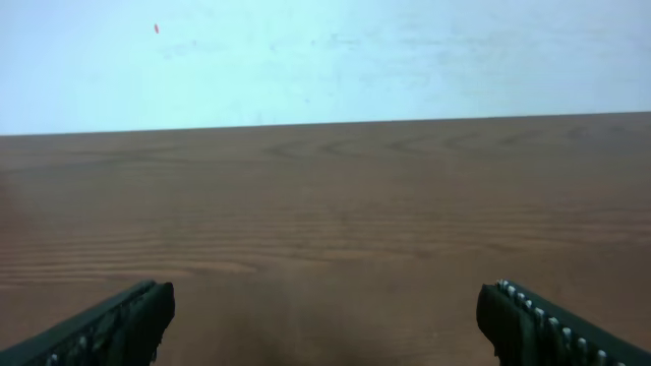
Which is farther out, the point at (630, 116) or the point at (269, 76)?
Answer: the point at (630, 116)
Roughly how far is the point at (269, 76) from the point at (302, 234) in the actual scene?
Answer: 33 centimetres
For the point at (111, 19) and the point at (520, 230), which is farther from the camera?
Answer: the point at (111, 19)
How much greater is the camera distance to the point at (567, 116) than to the point at (242, 43)?
Answer: 12 centimetres
What's the depth of the point at (302, 234) in this frame?
Answer: 37 centimetres
